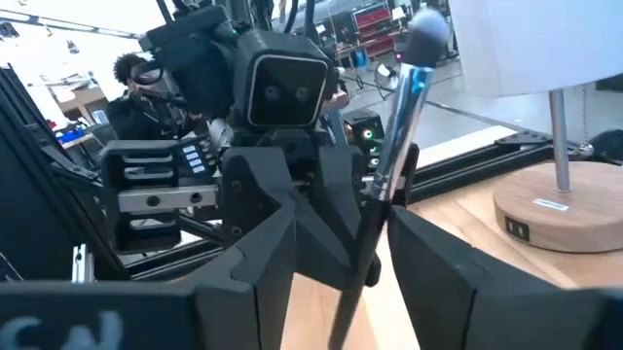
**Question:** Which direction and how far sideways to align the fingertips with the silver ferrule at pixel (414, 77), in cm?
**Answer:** That's 1.7cm to the right.

